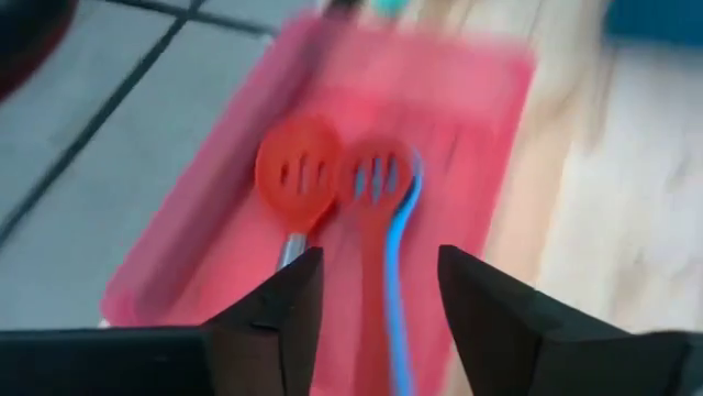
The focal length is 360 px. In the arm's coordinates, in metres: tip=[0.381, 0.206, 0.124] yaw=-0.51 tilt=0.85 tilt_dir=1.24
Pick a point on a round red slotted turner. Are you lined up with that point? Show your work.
Round red slotted turner: at (297, 176)
Where the gripper would land if it went straight down: (412, 326)
Offset right in the picture ≈ -0.078 m
Offset up in the picture ≈ 0.110 m
Picture right, in the arm's axes = (cos(yaw), sin(yaw)) = (cos(-0.51), sin(-0.51)) = (0.873, -0.488)
Picture up, in the arm's axes = (-sin(yaw), cos(yaw)) = (0.488, 0.873)
Move = offset right * picture right + offset up * picture up = -0.078 * (0.873, -0.488) + 0.110 * (0.488, 0.873) = (-0.014, 0.134) m
New position = tip + move = (0.381, 0.206) + (-0.014, 0.134) = (0.367, 0.340) m
Length of the move = sqrt((-0.014)^2 + 0.134^2) = 0.135 m
Lined up (within 0.02 m)? 0.135 >= 0.02, so no
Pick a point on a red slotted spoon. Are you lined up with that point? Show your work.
Red slotted spoon: at (376, 180)
Where the gripper would land if it went straight down: (412, 326)
Offset right in the picture ≈ -0.015 m
Offset up in the picture ≈ 0.089 m
Picture right, in the arm's axes = (cos(yaw), sin(yaw)) = (cos(-0.51), sin(-0.51)) = (0.873, -0.488)
Picture up, in the arm's axes = (-sin(yaw), cos(yaw)) = (0.488, 0.873)
Move = offset right * picture right + offset up * picture up = -0.015 * (0.873, -0.488) + 0.089 * (0.488, 0.873) = (0.030, 0.085) m
New position = tip + move = (0.381, 0.206) + (0.030, 0.085) = (0.411, 0.291) m
Length of the move = sqrt(0.030^2 + 0.085^2) = 0.090 m
Lined up (within 0.02 m)? 0.090 >= 0.02, so no
